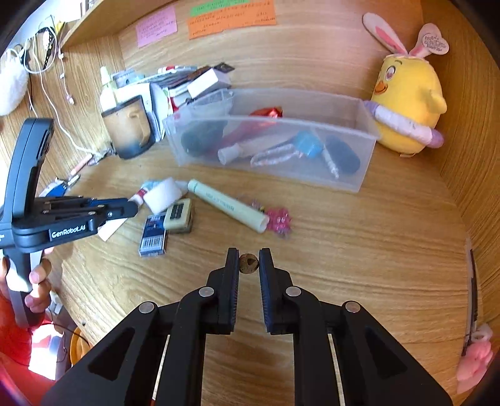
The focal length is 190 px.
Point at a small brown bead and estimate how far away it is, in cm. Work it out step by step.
Location: (249, 263)
Edges: (249, 253), (249, 274)
Apparent size = 274 - 253 = 21 px
Real size: about 1.3 cm
Distance from the camera = focal length * real size / apparent size = 190 * 1.3 / 21 = 11.8 cm
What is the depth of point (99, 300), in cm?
13.2
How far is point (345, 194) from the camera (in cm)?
19.6
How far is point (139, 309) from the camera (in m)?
0.061
